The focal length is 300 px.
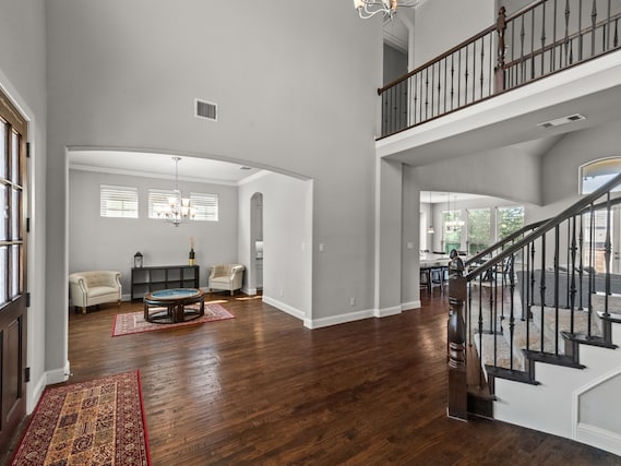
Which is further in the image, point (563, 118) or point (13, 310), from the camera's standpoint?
point (563, 118)

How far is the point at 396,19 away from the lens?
6364 mm

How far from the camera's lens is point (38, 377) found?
105 inches

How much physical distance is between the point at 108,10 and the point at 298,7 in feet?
8.88

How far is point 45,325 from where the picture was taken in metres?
2.87

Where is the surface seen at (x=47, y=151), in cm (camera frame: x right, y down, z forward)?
(-263, -82, 288)

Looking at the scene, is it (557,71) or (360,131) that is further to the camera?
(360,131)

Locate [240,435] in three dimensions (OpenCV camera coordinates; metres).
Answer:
(-0.52, 1.51, 2.19)

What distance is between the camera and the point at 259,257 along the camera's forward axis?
25.5 ft

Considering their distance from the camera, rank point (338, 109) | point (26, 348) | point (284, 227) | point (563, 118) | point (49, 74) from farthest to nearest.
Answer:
point (284, 227) → point (338, 109) → point (563, 118) → point (49, 74) → point (26, 348)

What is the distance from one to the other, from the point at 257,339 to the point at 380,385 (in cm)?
192

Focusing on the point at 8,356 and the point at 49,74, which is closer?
the point at 8,356

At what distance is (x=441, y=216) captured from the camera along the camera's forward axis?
1265cm

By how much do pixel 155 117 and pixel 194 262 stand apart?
477cm

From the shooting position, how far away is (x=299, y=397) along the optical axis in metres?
2.71

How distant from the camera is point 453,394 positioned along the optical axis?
2.45 m

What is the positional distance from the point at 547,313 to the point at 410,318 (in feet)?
8.65

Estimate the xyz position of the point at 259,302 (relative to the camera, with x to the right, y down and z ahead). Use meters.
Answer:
(-1.14, 1.55, 6.53)

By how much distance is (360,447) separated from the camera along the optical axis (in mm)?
2076

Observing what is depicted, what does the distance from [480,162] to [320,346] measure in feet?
20.7

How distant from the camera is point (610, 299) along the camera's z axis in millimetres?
2755

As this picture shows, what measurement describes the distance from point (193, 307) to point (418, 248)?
481 centimetres

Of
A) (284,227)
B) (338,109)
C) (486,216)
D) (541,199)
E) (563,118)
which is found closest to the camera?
(563,118)
